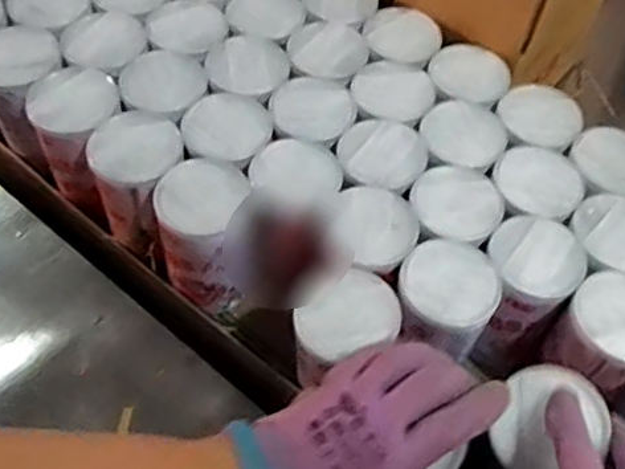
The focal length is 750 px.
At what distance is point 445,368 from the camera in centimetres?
39.8

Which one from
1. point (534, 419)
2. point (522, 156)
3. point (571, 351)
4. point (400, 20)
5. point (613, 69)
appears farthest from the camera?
point (613, 69)

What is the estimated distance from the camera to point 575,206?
1.702ft

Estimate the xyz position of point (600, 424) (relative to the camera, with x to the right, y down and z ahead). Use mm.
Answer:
(155, 102, 401)

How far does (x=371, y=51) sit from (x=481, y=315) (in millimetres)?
238

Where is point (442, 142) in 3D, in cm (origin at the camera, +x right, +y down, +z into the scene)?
(9.5, -6.7, 54.4)

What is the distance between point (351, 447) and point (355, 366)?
5.3 cm

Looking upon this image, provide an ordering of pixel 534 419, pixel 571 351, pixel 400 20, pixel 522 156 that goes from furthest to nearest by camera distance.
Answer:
pixel 400 20, pixel 522 156, pixel 571 351, pixel 534 419

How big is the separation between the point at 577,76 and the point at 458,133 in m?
0.314

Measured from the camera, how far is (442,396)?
0.385m

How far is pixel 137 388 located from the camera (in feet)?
1.871

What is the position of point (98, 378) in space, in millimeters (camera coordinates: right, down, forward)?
(-163, 109, 574)

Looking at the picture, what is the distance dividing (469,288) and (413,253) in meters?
0.042

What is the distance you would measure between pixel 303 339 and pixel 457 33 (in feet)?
0.993

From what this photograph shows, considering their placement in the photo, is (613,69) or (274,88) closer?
(274,88)

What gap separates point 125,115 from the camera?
0.530 metres

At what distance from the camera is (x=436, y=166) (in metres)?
0.530

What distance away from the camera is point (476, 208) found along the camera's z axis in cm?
51.0

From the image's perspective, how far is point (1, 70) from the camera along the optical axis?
0.549 m

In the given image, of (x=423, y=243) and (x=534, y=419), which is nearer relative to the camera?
(x=534, y=419)

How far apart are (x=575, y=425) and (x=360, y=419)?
111mm

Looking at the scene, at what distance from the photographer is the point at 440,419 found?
375 mm

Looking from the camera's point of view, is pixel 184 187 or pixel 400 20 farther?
pixel 400 20
